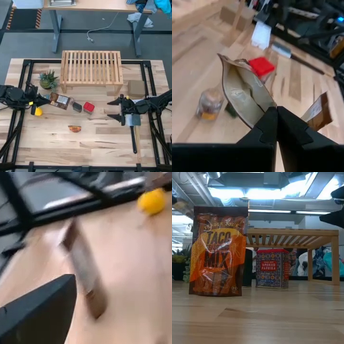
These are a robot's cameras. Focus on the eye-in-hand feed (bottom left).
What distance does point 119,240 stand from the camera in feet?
1.623

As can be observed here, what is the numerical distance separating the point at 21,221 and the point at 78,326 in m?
0.434

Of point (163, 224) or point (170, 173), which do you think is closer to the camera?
point (170, 173)

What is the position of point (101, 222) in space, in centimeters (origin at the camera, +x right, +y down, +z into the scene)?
(3.8, -8.2, 59.5)

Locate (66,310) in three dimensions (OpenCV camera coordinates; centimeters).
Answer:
(-0.6, 1.9, 9.7)

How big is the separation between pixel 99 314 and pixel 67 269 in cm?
15.2

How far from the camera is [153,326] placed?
0.978ft

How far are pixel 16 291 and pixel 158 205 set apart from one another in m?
0.313

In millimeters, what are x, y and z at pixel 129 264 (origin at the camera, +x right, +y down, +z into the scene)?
(72, 11, 418)

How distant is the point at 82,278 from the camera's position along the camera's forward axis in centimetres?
30.5

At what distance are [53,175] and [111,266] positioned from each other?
0.316 m

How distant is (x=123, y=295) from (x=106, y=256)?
118mm

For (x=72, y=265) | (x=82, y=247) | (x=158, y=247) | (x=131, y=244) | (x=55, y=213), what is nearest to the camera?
(x=72, y=265)

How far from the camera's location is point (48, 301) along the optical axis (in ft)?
0.274

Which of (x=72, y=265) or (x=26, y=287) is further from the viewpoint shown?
(x=26, y=287)

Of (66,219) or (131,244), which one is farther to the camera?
(66,219)

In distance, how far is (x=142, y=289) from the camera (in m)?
0.359

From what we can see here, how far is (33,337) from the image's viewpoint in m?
0.076

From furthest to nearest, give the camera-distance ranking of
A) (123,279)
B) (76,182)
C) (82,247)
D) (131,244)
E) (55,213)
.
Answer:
(55,213) > (76,182) > (131,244) > (123,279) > (82,247)

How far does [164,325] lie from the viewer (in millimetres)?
293

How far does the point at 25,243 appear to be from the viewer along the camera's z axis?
2.092 ft

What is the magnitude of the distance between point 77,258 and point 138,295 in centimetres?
11.0

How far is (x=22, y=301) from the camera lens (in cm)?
8.3
